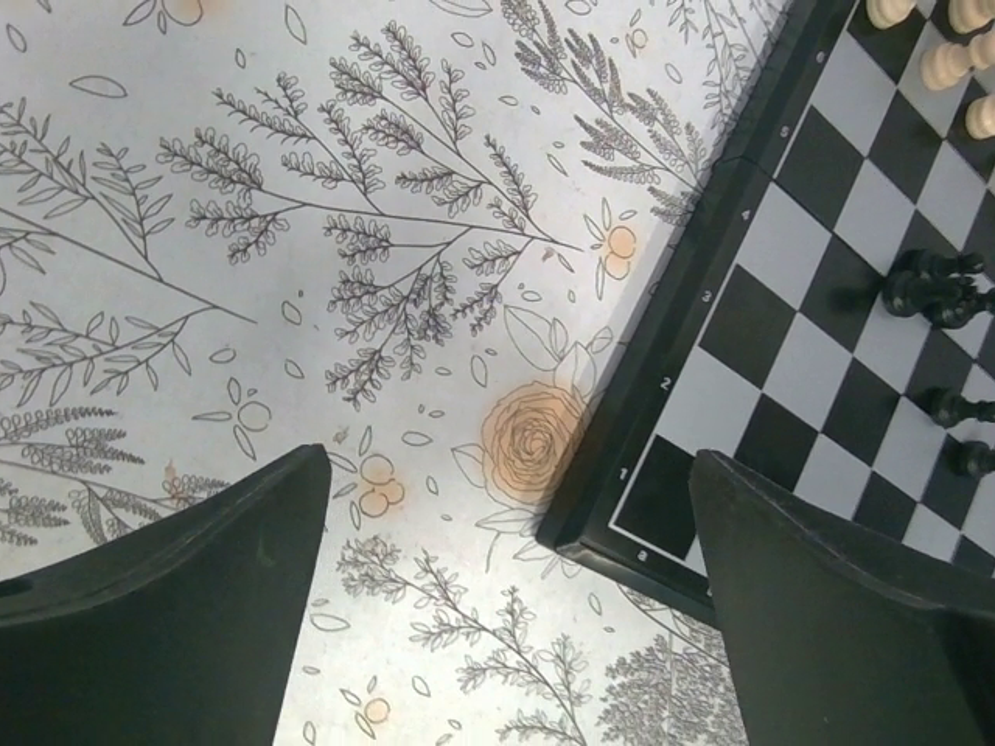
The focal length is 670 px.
end effector advance needed to reach the black pawn @ (952, 411)	7.5 centimeters
the black pawn @ (952, 411) side relative to gripper (left/right)	right
tool tip to the board @ (773, 372)	12.1 centimeters
